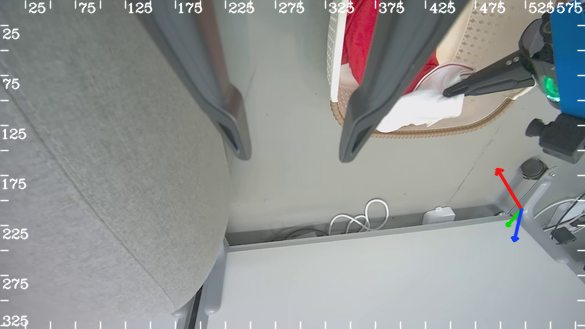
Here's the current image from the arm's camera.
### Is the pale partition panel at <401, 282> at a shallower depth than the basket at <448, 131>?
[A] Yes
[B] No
[B]

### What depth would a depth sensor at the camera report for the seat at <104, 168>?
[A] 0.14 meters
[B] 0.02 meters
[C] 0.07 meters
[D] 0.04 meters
[A]

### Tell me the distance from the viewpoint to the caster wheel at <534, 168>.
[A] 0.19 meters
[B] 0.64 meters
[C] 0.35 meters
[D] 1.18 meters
[B]

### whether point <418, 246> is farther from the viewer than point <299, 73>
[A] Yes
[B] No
[A]

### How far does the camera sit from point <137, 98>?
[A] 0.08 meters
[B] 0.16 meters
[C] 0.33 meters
[B]

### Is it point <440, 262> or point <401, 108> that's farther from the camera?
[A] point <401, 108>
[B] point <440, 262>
[B]

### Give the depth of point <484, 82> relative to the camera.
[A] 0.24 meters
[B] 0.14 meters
[A]

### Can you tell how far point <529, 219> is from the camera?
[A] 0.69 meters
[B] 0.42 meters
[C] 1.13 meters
[A]

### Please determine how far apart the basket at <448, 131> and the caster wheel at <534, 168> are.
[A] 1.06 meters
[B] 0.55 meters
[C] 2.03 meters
[B]

